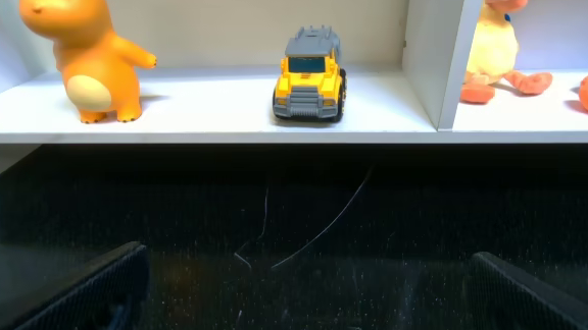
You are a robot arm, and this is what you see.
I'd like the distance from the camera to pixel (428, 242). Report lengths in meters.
0.302m

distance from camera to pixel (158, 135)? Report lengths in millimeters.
314mm

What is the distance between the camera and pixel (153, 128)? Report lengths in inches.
12.5in

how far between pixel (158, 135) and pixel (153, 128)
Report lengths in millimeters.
11mm

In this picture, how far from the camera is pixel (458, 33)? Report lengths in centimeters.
24.5cm

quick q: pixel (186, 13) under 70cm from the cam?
Yes

